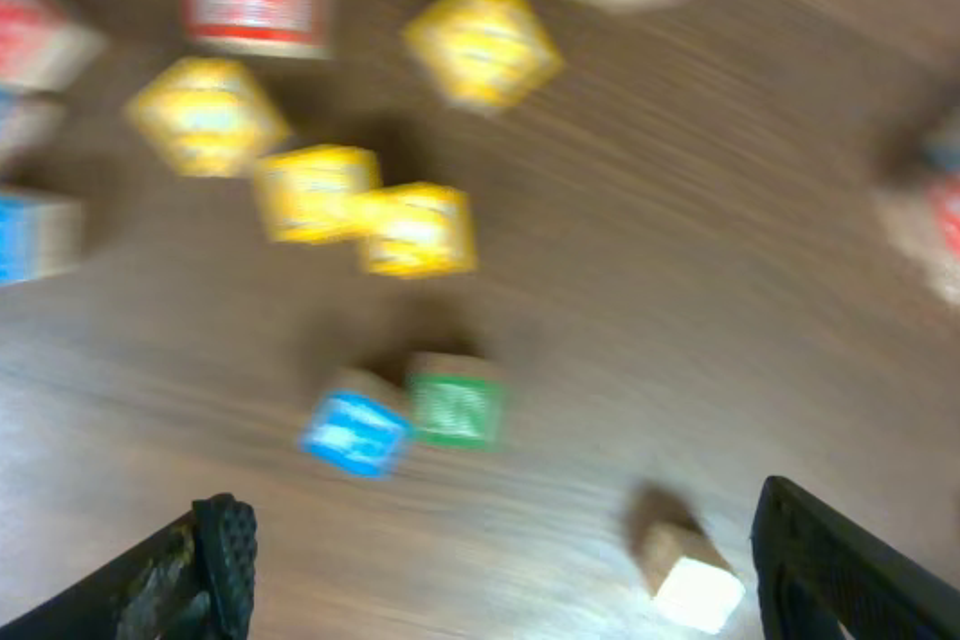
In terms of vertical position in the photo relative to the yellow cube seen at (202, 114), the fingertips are further down.
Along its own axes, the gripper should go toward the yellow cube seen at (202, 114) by 9.8 cm left and 4.6 cm up.
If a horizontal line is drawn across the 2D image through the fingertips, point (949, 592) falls below it.
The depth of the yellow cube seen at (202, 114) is 20.3 cm.
